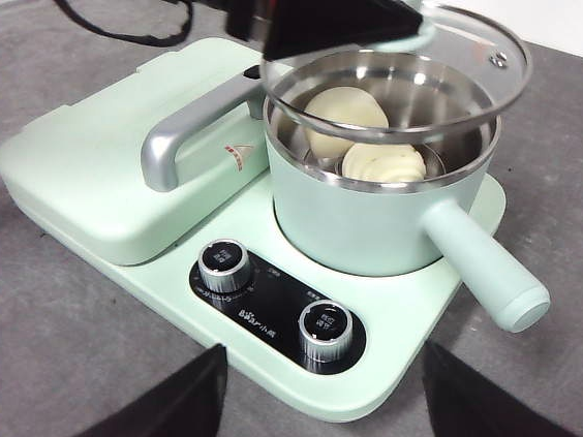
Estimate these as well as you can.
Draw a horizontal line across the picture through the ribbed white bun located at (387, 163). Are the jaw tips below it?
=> Yes.
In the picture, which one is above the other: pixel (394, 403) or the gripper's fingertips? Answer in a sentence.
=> In the picture, the gripper's fingertips are above pixel (394, 403).
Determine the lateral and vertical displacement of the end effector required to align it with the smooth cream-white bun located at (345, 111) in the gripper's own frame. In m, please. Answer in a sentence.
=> Aligning the claw with the smooth cream-white bun located at (345, 111) in the gripper frame takes 0.015 m right and 0.041 m up.
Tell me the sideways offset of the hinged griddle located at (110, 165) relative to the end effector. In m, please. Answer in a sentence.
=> Measured left/right from the fingertips, the hinged griddle located at (110, 165) sits 0.160 m left.
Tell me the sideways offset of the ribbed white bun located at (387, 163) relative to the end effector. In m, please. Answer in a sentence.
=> Measured left/right from the fingertips, the ribbed white bun located at (387, 163) sits 0.040 m right.
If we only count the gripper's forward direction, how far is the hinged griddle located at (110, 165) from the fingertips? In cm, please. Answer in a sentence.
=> The remaining forward travel before the fingers are even with the hinged griddle located at (110, 165) is 24.2 cm.
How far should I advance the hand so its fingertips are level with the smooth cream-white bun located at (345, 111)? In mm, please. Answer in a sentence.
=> Only counting the approach direction, the smooth cream-white bun located at (345, 111) is forward of the fingertip plane by 245 mm.
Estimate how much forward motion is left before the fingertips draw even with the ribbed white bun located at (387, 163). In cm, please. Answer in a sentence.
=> Ignoring sideways offset, the ribbed white bun located at (387, 163) is ahead of the fingertips along the approach axis by 20.0 cm.
